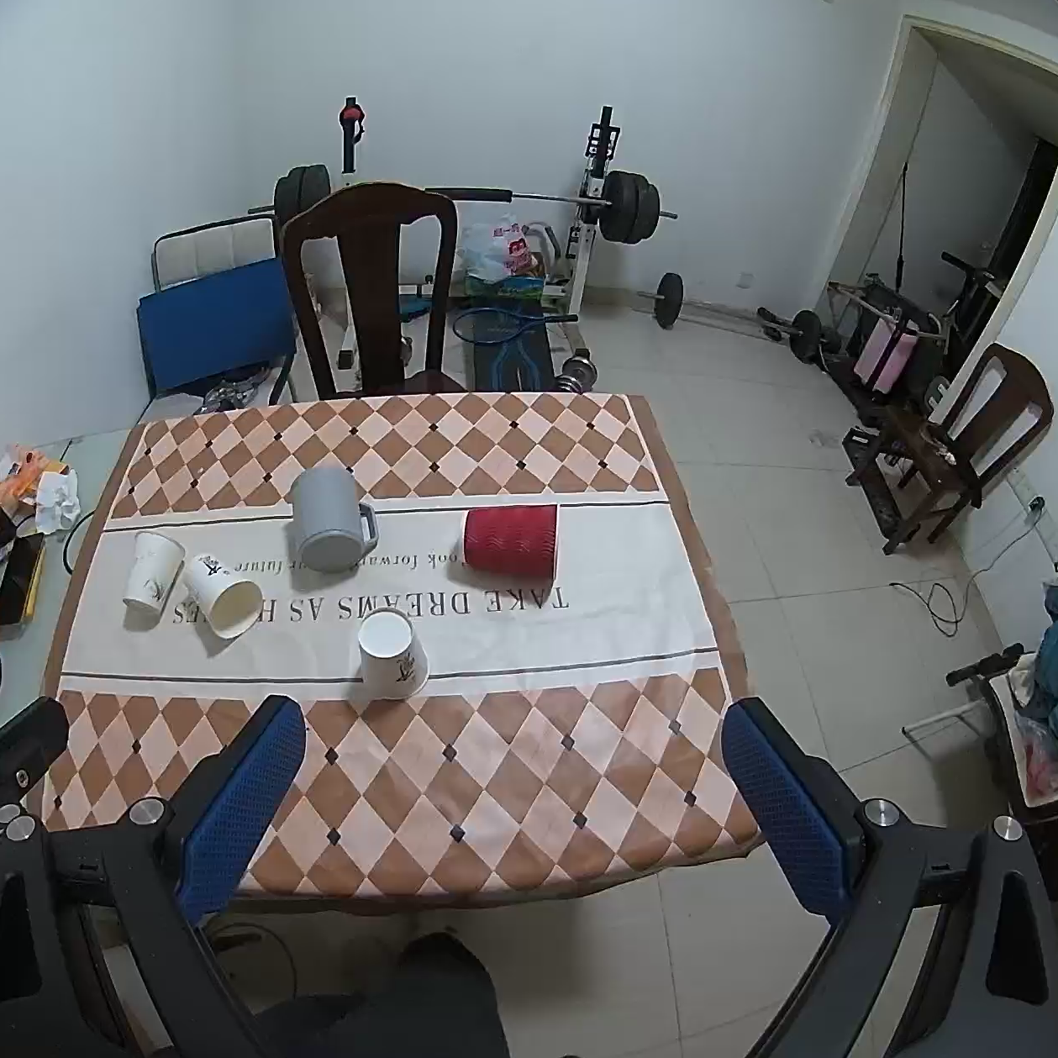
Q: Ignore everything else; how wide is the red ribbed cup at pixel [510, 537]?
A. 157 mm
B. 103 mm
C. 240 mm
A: B
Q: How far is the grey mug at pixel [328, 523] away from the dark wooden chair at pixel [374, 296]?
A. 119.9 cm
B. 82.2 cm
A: B
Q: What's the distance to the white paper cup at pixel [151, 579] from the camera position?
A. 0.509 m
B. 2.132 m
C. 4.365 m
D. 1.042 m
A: A
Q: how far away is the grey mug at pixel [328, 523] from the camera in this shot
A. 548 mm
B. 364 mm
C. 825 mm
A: A
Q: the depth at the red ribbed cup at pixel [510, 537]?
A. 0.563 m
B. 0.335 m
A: A
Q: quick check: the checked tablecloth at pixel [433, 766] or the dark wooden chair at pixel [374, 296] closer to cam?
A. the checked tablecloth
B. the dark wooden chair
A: A
